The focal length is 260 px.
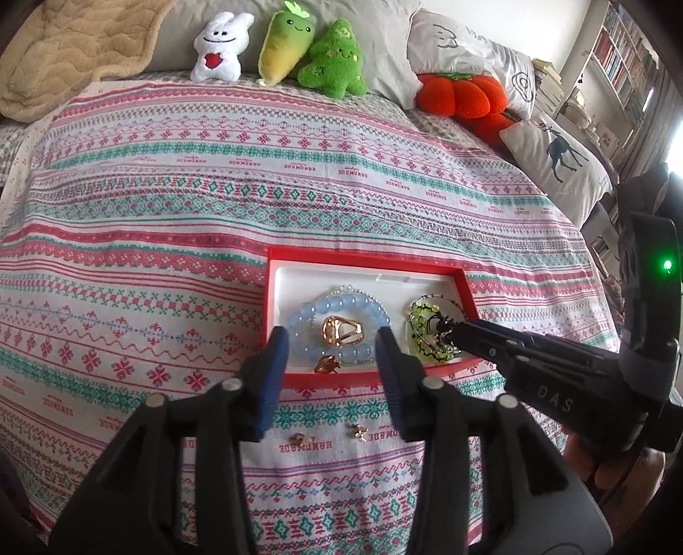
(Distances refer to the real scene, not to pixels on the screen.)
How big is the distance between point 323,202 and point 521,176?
0.445m

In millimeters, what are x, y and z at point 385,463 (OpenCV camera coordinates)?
(44, 155, 165)

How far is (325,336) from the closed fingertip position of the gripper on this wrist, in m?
0.044

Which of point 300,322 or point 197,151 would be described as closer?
point 300,322

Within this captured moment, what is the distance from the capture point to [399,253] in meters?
0.281

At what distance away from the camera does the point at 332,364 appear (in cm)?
15.9

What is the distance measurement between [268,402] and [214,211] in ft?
0.674

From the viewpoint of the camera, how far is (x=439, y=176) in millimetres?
397

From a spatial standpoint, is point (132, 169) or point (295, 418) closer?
point (295, 418)

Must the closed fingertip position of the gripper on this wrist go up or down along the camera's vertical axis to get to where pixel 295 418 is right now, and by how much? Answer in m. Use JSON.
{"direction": "down", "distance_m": 0.076}

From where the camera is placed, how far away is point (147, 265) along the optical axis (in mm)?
186

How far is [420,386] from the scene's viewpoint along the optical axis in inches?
3.05

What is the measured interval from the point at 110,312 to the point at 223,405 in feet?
0.541

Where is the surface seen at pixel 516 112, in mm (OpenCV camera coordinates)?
(769, -647, 733)

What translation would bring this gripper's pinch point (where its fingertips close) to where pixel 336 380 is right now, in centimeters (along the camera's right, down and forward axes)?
(0.4, 4.0, 3.5)

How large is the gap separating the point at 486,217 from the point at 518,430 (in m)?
0.440

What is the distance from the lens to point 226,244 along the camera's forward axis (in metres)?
0.223

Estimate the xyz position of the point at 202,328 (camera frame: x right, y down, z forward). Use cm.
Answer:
(-9.7, 4.5, 18.0)

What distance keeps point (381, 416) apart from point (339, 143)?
1.133 ft

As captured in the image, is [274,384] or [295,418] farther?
[295,418]

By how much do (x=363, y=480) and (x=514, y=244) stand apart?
1.463 ft

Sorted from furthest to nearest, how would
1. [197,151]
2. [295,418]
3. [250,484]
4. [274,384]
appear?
[197,151] → [295,418] → [250,484] → [274,384]

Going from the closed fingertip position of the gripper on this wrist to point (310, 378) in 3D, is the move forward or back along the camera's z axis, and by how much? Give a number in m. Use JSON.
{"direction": "forward", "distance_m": 0.025}

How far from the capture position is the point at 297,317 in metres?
0.179

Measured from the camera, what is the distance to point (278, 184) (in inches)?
10.93

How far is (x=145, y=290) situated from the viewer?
0.581 feet

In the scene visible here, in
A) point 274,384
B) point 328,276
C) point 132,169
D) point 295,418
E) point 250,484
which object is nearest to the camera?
point 274,384
